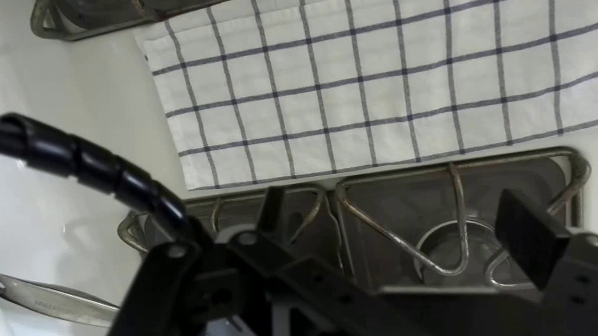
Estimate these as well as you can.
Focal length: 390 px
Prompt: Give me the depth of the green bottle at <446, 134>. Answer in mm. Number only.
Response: Not in view

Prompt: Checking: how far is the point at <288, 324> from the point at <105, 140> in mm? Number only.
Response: 360

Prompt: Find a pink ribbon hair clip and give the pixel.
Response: No pink ribbon hair clip in this image

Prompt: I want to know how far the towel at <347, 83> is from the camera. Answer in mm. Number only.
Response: 339

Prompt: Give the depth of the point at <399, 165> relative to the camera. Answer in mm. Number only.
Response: 356

